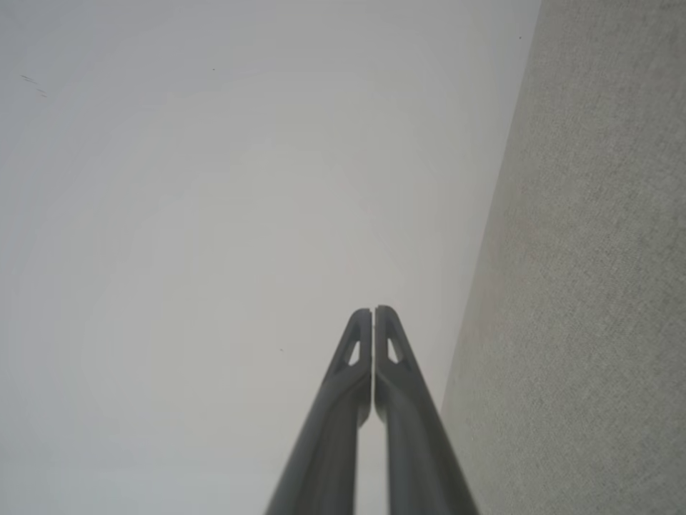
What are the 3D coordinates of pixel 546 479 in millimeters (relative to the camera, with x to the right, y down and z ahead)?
(143, 157, 237)

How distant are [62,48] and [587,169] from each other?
22.31 inches

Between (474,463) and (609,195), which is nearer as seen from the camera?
(609,195)

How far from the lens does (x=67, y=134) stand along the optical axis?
1.543 ft

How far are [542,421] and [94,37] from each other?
604 millimetres

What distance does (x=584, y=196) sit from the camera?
0.670 feet

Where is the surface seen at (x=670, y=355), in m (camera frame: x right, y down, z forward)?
(0.143, 0.043, 0.141)

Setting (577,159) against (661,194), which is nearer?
(661,194)

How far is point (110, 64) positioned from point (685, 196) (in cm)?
55.6

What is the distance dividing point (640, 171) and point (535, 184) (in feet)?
0.378

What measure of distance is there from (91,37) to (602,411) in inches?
23.90

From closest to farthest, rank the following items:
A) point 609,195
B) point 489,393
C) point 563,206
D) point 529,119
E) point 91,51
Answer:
point 609,195 → point 563,206 → point 529,119 → point 489,393 → point 91,51

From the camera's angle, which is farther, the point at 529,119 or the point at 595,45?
the point at 529,119

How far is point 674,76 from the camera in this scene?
14.1cm

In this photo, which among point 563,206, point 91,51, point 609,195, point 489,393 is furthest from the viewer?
point 91,51

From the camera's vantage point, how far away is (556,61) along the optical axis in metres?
0.250

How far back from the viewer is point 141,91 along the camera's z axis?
1.447ft

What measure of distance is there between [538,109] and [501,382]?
9.53 inches

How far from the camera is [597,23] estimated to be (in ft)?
0.653

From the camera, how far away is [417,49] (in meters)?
0.437

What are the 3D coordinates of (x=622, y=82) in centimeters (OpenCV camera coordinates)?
(15.0, -9.4, 17.5)

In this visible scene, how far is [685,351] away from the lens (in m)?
0.134

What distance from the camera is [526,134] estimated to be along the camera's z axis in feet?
0.989
